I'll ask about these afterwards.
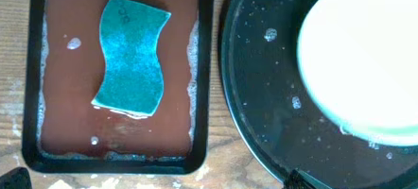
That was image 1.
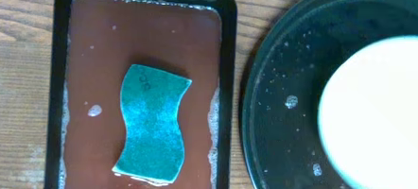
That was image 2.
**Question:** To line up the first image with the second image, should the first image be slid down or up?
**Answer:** Down.

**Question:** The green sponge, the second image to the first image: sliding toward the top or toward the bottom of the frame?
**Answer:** Toward the top.

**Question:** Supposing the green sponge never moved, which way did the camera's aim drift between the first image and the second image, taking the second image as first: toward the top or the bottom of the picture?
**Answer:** The bottom.

